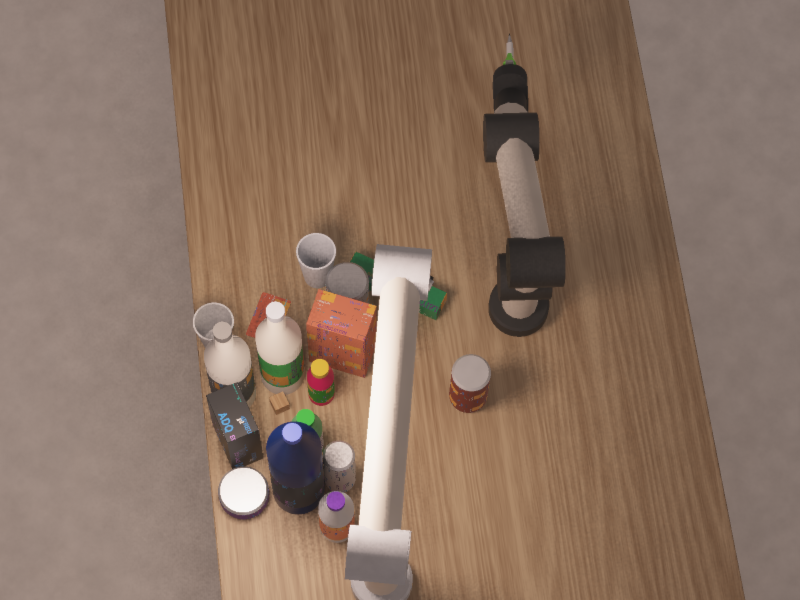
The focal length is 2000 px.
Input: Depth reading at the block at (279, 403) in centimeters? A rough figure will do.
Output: 341 centimetres
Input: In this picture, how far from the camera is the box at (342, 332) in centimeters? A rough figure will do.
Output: 330 centimetres
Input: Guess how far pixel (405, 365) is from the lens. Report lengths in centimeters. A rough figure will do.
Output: 294 centimetres
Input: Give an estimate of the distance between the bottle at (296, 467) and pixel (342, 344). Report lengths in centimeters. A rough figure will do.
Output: 28 centimetres
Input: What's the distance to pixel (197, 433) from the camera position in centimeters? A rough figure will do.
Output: 424 centimetres
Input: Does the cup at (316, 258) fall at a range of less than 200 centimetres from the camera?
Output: nope
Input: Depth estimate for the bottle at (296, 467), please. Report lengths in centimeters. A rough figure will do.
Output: 314 centimetres
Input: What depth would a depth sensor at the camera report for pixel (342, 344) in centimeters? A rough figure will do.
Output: 334 centimetres
